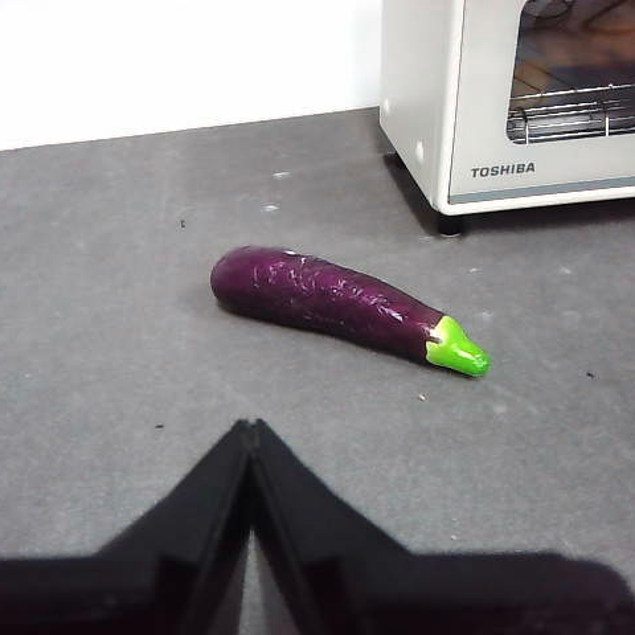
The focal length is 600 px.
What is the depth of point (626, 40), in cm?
34.9
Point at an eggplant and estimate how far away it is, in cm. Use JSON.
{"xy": [279, 285], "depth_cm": 34.8}
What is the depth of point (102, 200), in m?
0.57
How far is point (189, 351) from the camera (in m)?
0.36
